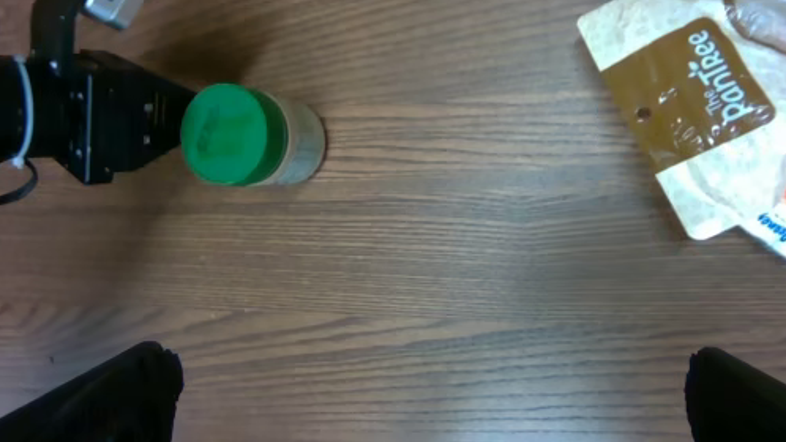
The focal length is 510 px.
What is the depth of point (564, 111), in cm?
35.9
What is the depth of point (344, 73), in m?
0.399
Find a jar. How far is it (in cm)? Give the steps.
Position in the image: (251, 131)
Edge pixels: (182, 134), (324, 134)
Apparent size = 324 - 182 = 142 px
True size ≈ 9.7 cm
Distance = focal length * true size / apparent size = 510 * 9.7 / 142 = 34.8 cm
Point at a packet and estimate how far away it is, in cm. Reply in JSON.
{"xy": [753, 74], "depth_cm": 26.4}
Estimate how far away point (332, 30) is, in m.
0.402
